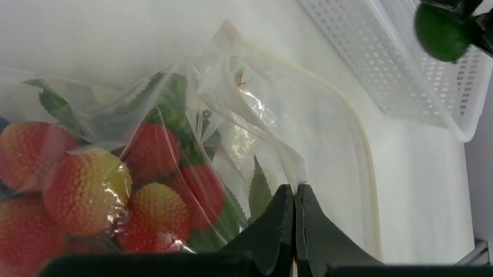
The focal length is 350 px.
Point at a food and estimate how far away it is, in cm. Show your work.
Pixel: (86, 191)
Opposite edges: (59, 162), (115, 218)
Size in pixels = sqrt((115 - 59)**2 + (218 - 162)**2) = 79 px
Actual size ~ 3.9 cm
Distance = focal length * actual size / size in pixels = 350 * 3.9 / 79 = 17.3 cm
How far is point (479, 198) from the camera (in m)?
0.68
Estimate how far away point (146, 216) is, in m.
0.19
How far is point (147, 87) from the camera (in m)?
0.26
